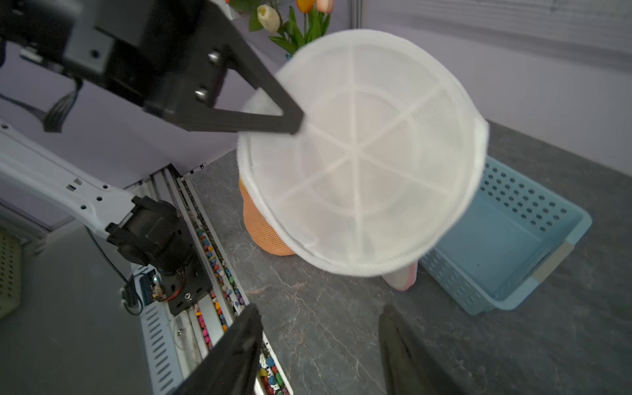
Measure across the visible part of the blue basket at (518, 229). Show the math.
True size ~ 21.7 cm
Opposite edges: (462, 307), (542, 186)
Apparent size = sqrt((542 - 462)**2 + (307 - 186)**2) = 145 px
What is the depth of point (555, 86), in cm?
45.4
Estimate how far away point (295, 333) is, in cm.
34.3
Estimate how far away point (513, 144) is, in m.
0.52
